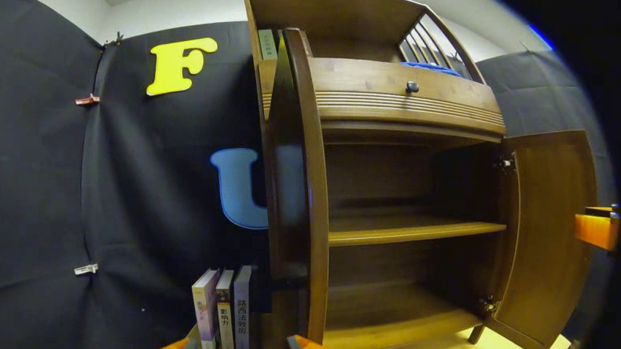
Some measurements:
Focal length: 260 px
Query: How far off is the spot at pixel [46, 156] from whoever took this picture? Use a full sentence.
Result: The estimated depth of the spot at pixel [46, 156] from the camera is 454 millimetres.
Query: Work out which of the spot at pixel [449, 262] and the spot at pixel [196, 78] is closer to the camera. Use a full sentence.
Result: Of the spot at pixel [449, 262] and the spot at pixel [196, 78], the shallower in depth is the spot at pixel [449, 262].
Query: Estimate how far from the lens the spot at pixel [332, 114] is. Use a full sentence.
Result: The spot at pixel [332, 114] lies at roughly 436 millimetres from the camera.
Query: i need the depth for the spot at pixel [412, 94]
Use a full sentence.
Result: Along the camera's viewing axis, the spot at pixel [412, 94] is 463 millimetres out.
Query: Depth to the spot at pixel [150, 112], please. Use a full sentence.
Result: The spot at pixel [150, 112] has a depth from the camera of 786 millimetres.
